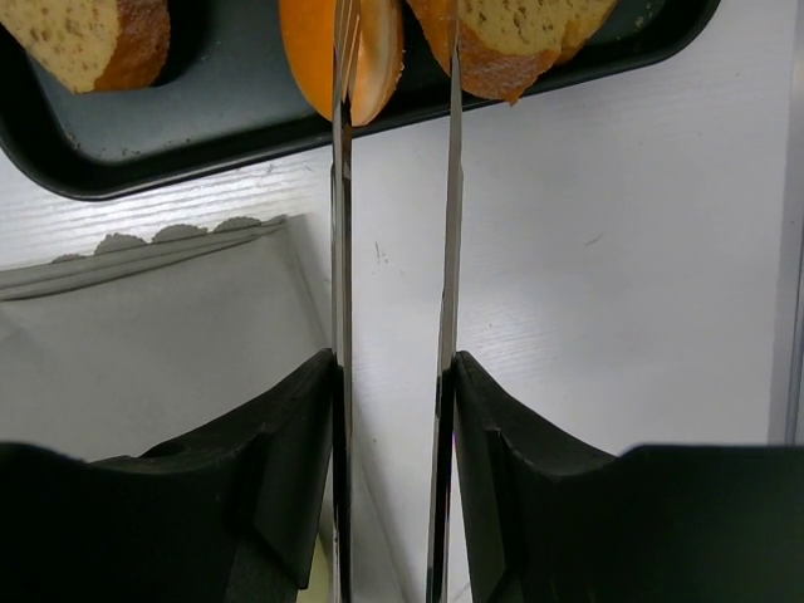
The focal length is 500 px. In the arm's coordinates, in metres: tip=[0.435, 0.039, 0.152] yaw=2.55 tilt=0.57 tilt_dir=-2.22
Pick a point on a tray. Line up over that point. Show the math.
Tray: pixel (224, 107)
Where the gripper would land: (395, 259)
Error right in the image: about -0.085 m
Error up in the image: about 0.080 m
Image right, in the arm's axes = (cos(yaw), sin(yaw)) = (cos(2.55), sin(2.55)) = (-0.830, 0.558)
Image up, in the arm's axes = (-sin(yaw), cos(yaw)) = (-0.558, -0.830)
Move = error right * image right + error up * image up = -0.085 * (-0.830, 0.558) + 0.080 * (-0.558, -0.830) = (0.026, -0.114) m
Target = tip + move = (0.435, 0.039) + (0.026, -0.114) = (0.461, -0.075) m
Length of the move = sqrt(0.026^2 + (-0.114)^2) = 0.117 m
Lined up to begin with (within 0.02 m)? 0.117 >= 0.02, so no
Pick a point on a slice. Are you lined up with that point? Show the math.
Slice: pixel (98, 44)
Where the gripper would land: (395, 259)
Error right in the image: about -0.119 m
Error up in the image: about 0.102 m
Image right, in the arm's axes = (cos(yaw), sin(yaw)) = (cos(2.55), sin(2.55)) = (-0.830, 0.558)
Image up, in the arm's axes = (-sin(yaw), cos(yaw)) = (-0.558, -0.830)
Move = error right * image right + error up * image up = -0.119 * (-0.830, 0.558) + 0.102 * (-0.558, -0.830) = (0.042, -0.151) m
Target = tip + move = (0.435, 0.039) + (0.042, -0.151) = (0.477, -0.112) m
Length of the move = sqrt(0.042^2 + (-0.151)^2) = 0.157 m
Lined up (within 0.02 m)? 0.157 >= 0.02, so no
